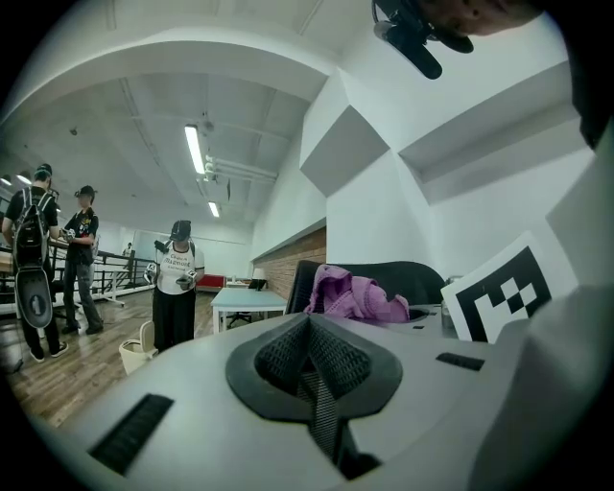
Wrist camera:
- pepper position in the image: Pepper not visible.
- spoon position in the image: Not found.
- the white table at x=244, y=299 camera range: 1.49m.
